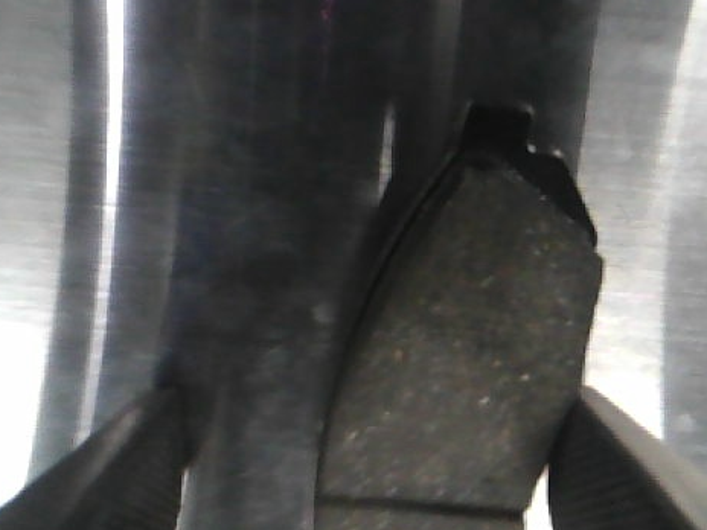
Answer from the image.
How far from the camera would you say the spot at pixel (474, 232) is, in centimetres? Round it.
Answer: 11 cm
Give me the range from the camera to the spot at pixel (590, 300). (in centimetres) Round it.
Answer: 11 cm
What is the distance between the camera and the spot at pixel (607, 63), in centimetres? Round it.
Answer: 11 cm
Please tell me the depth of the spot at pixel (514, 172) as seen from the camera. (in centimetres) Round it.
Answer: 11 cm
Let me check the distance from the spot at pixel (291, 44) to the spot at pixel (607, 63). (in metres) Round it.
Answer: 0.05 m
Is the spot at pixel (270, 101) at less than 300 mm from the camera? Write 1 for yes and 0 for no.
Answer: 1
